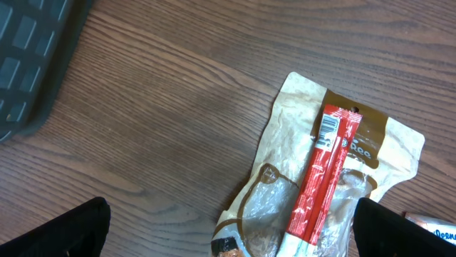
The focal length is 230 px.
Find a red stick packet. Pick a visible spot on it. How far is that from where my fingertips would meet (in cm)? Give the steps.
Where the fingertips would meet: pixel (226, 211), depth ~ 9.5 cm
Red stick packet: pixel (340, 121), depth ~ 21.4 cm
Forward = object depth - fingertip depth = 21.4 - 9.5 = 11.9 cm
Right of the fingertips ~ 10.5 cm
Down from the fingertips ~ -4.1 cm
Total distance = sqrt(forward**2 + right**2 + down**2) = sqrt(11.9**2 + 10.5**2 + (-4.1)**2) = 16.4 cm
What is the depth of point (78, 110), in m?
0.269
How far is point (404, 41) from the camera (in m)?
0.248
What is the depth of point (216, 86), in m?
0.258
